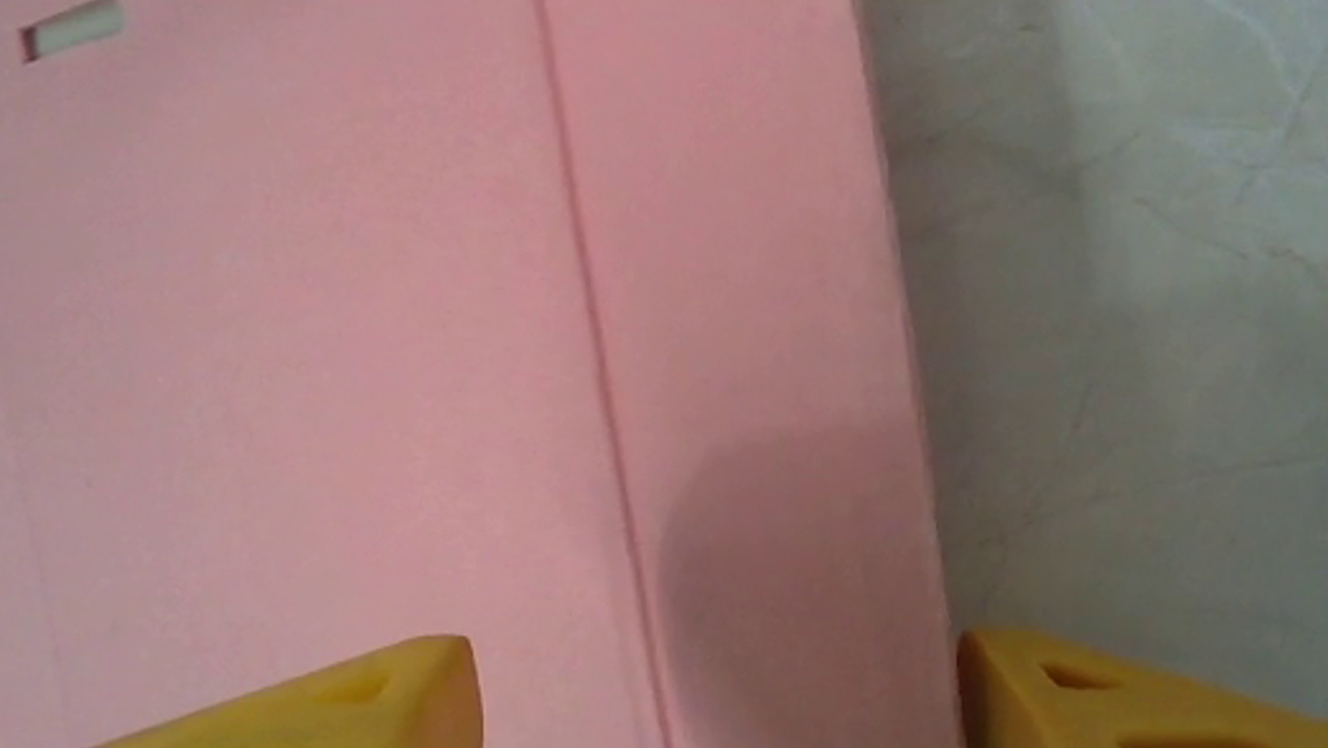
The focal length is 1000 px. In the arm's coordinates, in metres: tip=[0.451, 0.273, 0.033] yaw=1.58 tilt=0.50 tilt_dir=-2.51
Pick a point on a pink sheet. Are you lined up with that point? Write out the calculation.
Pink sheet: pixel (428, 283)
Going straight down, the gripper lands at: (736, 655)
Offset right in the image: about -0.039 m
Offset up in the image: about 0.037 m
Image right, in the arm's axes = (cos(yaw), sin(yaw)) = (cos(1.58), sin(1.58)) = (-0.009, 1.000)
Image up, in the arm's axes = (-sin(yaw), cos(yaw)) = (-1.000, -0.009)
Move = offset right * image right + offset up * image up = -0.039 * (-0.009, 1.000) + 0.037 * (-1.000, -0.009) = (-0.037, -0.039) m
Target = tip + move = (0.451, 0.273) + (-0.037, -0.039) = (0.414, 0.234) m
Length of the move = sqrt((-0.037)^2 + (-0.039)^2) = 0.054 m
Lined up (within 0.02 m)? 0.054 >= 0.02, so no
